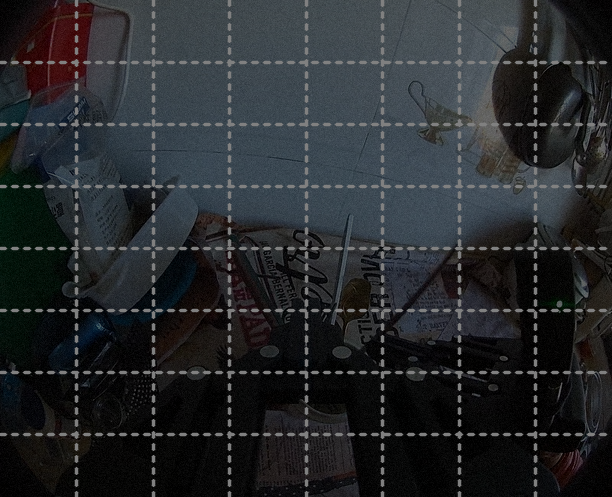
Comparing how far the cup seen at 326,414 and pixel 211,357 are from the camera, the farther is pixel 211,357.
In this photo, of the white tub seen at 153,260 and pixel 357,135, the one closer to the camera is the white tub seen at 153,260.
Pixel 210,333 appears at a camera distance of 280mm.
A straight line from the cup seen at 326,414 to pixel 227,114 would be 339mm long.
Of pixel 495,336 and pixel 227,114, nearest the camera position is pixel 227,114.
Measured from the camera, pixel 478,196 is 357mm away.
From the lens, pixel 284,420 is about 222mm away.
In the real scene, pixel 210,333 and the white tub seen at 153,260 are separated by 144mm, point to point.
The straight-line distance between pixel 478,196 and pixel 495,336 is 301mm.
